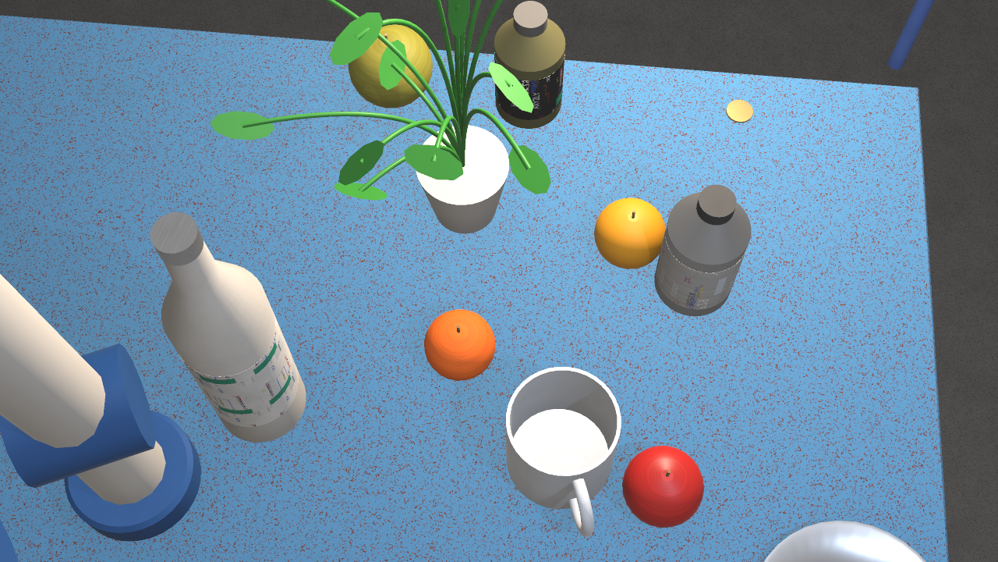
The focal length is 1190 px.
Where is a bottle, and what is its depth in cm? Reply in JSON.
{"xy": [702, 251], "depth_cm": 96.5}
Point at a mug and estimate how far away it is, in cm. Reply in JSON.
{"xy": [562, 439], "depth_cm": 100.5}
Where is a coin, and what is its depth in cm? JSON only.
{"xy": [739, 111], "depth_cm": 115.3}
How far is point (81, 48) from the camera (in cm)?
119.6
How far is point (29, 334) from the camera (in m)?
0.680
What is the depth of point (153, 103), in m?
1.165
